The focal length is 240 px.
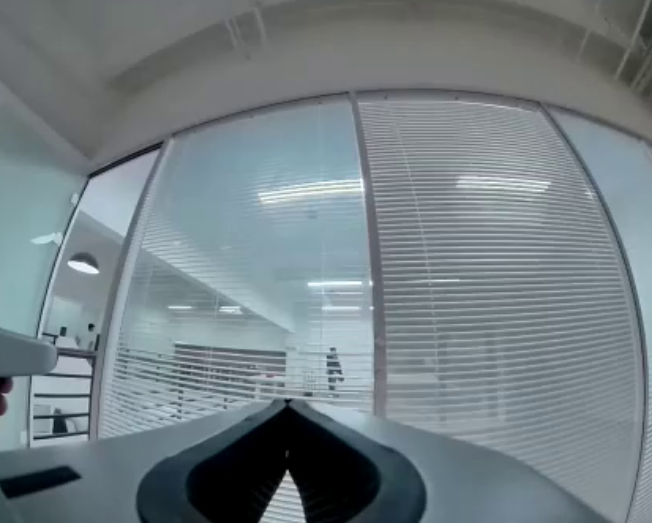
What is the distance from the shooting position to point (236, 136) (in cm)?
85.0

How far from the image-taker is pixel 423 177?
0.68 m

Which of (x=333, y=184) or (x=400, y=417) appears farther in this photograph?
(x=333, y=184)

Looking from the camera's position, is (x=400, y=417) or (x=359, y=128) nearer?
(x=400, y=417)

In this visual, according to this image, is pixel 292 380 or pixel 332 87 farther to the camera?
pixel 332 87

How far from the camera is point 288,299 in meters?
0.60

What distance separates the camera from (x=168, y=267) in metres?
0.67

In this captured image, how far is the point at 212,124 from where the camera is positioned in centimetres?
89.0

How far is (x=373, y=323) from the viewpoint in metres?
0.55

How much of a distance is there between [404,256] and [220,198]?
1.977 feet

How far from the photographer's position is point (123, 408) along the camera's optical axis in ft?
1.64

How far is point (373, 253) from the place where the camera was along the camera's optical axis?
1.997ft

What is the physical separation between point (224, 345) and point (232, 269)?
215mm

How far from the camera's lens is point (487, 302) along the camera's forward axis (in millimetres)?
532

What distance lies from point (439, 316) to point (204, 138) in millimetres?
1069

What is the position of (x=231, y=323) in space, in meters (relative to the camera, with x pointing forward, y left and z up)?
(0.587, 0.250, -0.164)

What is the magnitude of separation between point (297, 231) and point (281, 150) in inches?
13.08

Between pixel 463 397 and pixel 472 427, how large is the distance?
73 millimetres

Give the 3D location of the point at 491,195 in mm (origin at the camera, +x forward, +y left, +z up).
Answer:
(632, -481, 193)

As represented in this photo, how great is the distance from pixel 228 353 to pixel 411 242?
0.55 m

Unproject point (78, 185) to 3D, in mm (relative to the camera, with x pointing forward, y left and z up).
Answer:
(1023, 1570, 542)
